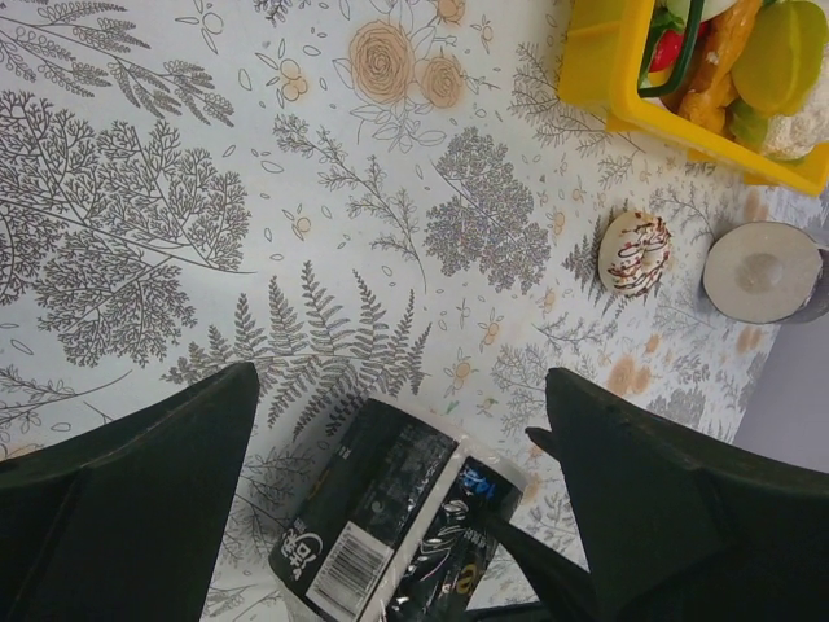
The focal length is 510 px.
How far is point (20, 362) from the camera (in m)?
0.201
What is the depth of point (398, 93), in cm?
27.0
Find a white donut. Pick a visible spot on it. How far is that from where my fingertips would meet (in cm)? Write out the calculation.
Where the fingertips would meet: pixel (399, 377), depth ≈ 14.9 cm
White donut: pixel (635, 252), depth ≈ 38.6 cm
Ahead = object depth - fingertip depth = 38.6 - 14.9 = 23.7 cm
Right of the fingertips ≈ 17.7 cm
Down from the fingertips ≈ -6.6 cm
Straight-line distance = sqrt(ahead^2 + right^2 + down^2) = sqrt(23.7^2 + 17.7^2 + (-6.6)^2) = 30.3 cm
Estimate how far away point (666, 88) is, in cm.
30.9
